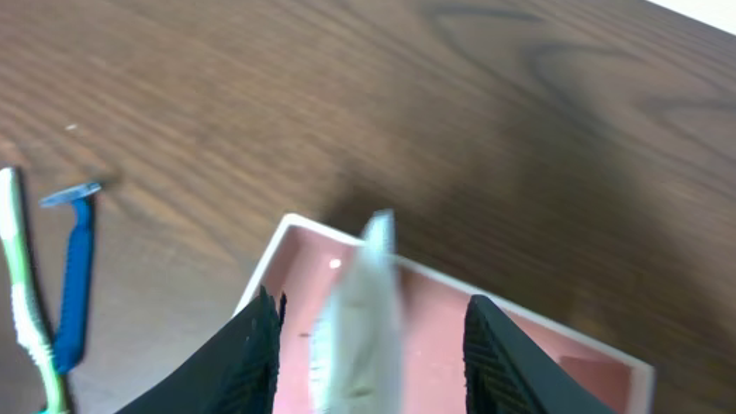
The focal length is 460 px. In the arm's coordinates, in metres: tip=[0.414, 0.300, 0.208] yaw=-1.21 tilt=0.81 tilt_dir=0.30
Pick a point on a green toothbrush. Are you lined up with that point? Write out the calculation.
Green toothbrush: at (33, 340)
Spot straight below the gripper: (354, 341)
Offset right in the image ≈ -0.192 m
Offset up in the image ≈ -0.001 m
Image right, in the arm's axes = (cos(yaw), sin(yaw)) = (cos(-1.21), sin(-1.21)) = (0.353, -0.936)
Image up, in the arm's axes = (-sin(yaw), cos(yaw)) = (0.936, 0.353)
Move = offset right × image right + offset up × image up = -0.192 × (0.353, -0.936) + (-0.001) × (0.936, 0.353) = (-0.069, 0.179) m
Target = tip + move = (0.414, 0.300) + (-0.069, 0.179) = (0.345, 0.479) m
Length of the move = √((-0.069)² + 0.179²) = 0.192 m
Lined up (within 0.02 m)? 0.192 ≥ 0.02, so no
